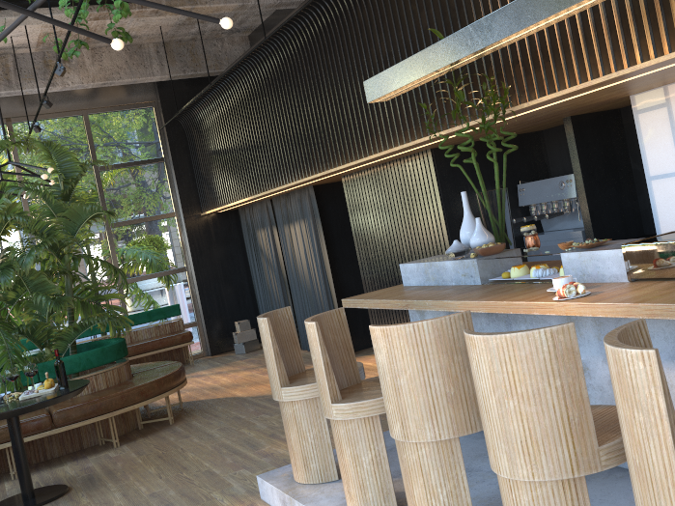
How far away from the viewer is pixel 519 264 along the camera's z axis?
4488 mm

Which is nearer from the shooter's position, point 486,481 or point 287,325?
point 486,481

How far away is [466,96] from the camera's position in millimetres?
5720

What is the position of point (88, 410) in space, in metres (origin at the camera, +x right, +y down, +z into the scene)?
(-2.09, 1.33, 7.74)

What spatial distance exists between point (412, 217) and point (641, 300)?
4.81 meters

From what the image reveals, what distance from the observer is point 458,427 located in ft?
11.2

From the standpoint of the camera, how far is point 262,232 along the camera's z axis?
471 inches

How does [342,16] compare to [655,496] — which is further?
[342,16]

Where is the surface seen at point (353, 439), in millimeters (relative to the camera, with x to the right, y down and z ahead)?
(86, 894, 4194)

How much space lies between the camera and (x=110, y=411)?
785 centimetres

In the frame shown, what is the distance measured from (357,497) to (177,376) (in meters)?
4.56

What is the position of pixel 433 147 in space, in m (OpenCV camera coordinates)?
(0.81, -0.90, 7.24)

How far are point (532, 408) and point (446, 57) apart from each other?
260 cm

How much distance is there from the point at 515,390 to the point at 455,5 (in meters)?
3.59

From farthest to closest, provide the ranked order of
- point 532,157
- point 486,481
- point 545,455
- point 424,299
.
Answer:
point 532,157, point 424,299, point 486,481, point 545,455

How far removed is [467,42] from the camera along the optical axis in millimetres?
4507

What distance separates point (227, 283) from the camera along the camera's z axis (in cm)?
1294

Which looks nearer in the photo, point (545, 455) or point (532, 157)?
point (545, 455)

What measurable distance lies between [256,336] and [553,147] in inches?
236

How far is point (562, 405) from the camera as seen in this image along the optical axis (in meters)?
2.65

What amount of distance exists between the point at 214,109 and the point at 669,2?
26.0 ft

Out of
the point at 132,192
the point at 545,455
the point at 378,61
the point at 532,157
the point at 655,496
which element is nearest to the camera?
the point at 655,496

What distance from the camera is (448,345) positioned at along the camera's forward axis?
3.40 metres
